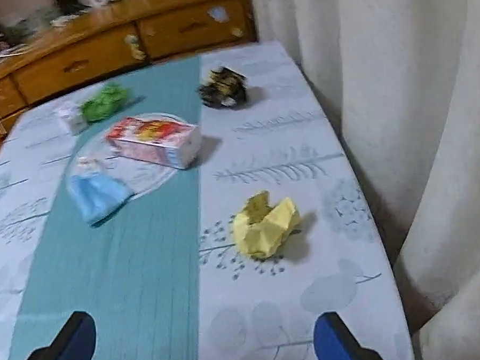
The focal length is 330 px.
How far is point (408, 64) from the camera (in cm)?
23.0
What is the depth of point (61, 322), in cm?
31.8
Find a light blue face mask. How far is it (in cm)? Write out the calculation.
Position in the image: (97, 195)
Edge pixels: (76, 205), (114, 178)
Size in pixels = √((114 - 76)² + (205 - 178)²) = 47 px
Real size ≈ 6.1 cm
Depth = focal length · real size / size in pixels = 330 · 6.1 / 47 = 42.8 cm
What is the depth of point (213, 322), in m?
0.283
